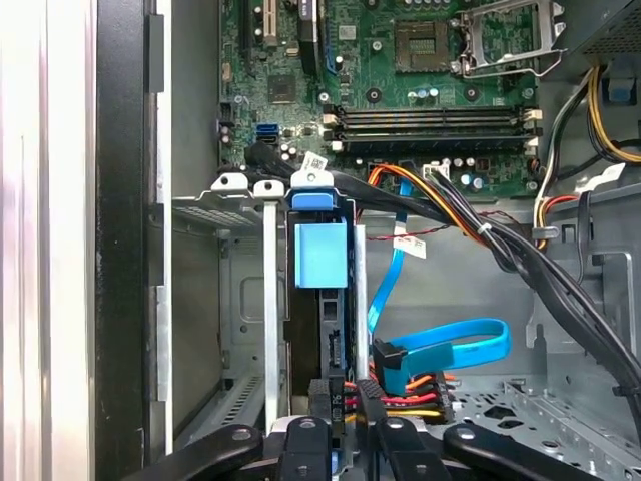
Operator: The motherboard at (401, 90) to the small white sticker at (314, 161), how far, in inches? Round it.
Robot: Close to 5 inches.
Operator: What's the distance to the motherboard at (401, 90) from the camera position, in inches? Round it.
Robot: The motherboard at (401, 90) sits about 12 inches away.
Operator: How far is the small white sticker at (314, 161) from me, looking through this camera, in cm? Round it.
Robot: Maybe 23 centimeters.
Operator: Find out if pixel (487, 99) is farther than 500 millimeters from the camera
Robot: nope
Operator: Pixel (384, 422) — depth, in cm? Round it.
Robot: That's 12 centimeters.
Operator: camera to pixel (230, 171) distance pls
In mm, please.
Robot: Around 273 millimeters.
